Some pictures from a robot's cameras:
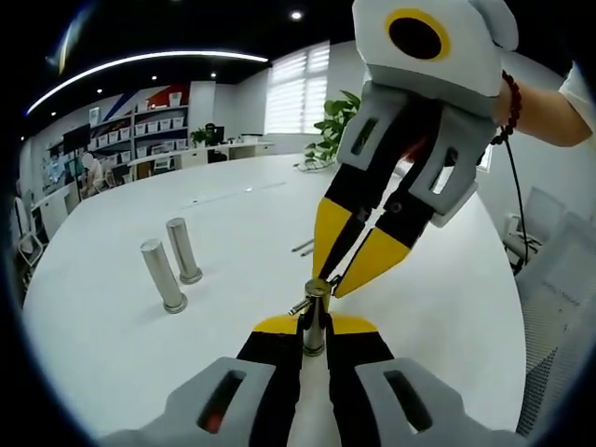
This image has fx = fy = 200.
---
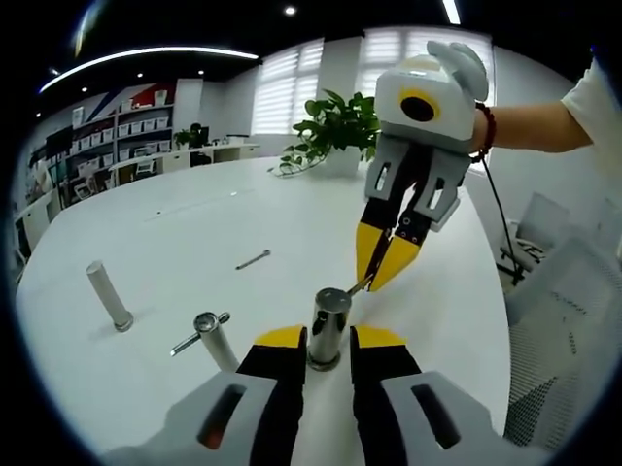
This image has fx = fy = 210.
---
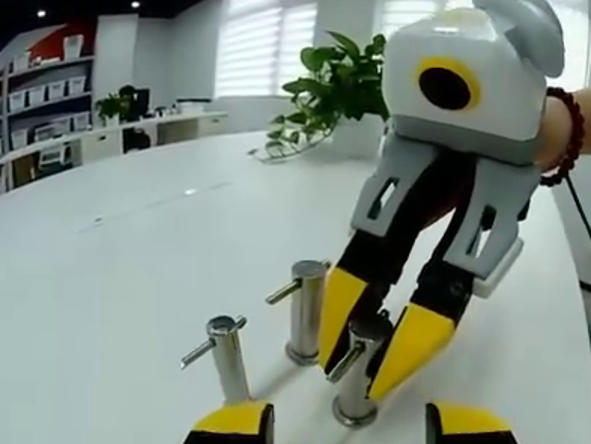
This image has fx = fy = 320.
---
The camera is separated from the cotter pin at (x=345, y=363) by 12.0 cm.
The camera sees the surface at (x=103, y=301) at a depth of 23.6 cm.
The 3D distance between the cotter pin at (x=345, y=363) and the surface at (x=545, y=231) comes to 53.7 cm.
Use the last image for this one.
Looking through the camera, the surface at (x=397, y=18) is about 221.3 cm away.
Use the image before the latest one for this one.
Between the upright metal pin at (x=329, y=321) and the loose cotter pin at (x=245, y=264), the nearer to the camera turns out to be the upright metal pin.
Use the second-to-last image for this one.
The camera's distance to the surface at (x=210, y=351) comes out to 8.5 cm.
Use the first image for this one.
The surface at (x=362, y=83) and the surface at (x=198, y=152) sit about 253.2 cm from each other.
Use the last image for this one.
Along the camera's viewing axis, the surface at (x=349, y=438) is 13.3 cm out.
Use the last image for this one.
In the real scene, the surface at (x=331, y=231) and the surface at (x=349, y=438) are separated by 26.8 cm, point to point.
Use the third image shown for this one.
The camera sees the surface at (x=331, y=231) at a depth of 38.2 cm.
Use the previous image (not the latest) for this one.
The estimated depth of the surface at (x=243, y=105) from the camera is 371.7 cm.
